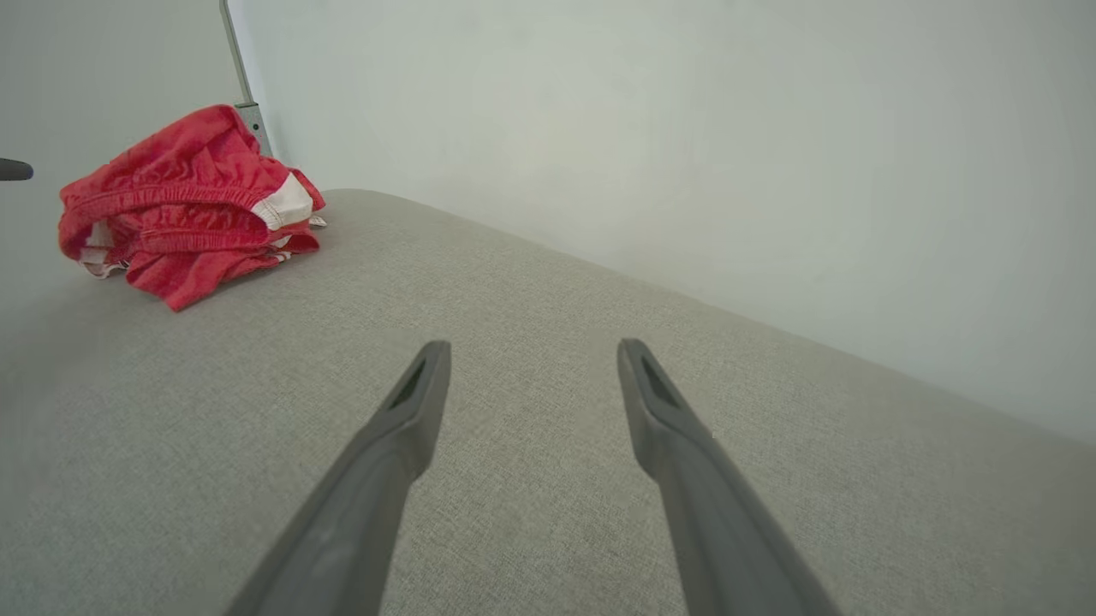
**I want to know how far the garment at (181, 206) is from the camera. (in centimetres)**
The garment at (181, 206) sits about 31.4 centimetres away.

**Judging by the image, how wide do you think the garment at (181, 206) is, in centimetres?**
Best guess: 12.4 centimetres.

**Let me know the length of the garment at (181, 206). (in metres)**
I'd put the garment at (181, 206) at 0.198 metres.

